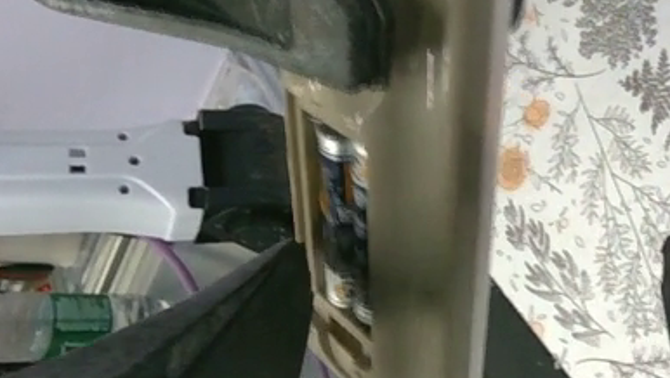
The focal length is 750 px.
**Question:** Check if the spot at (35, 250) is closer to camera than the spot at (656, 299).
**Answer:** no

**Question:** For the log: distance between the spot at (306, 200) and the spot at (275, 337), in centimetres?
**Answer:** 3.0 cm

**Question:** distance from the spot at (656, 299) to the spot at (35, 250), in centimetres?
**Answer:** 85.7 cm

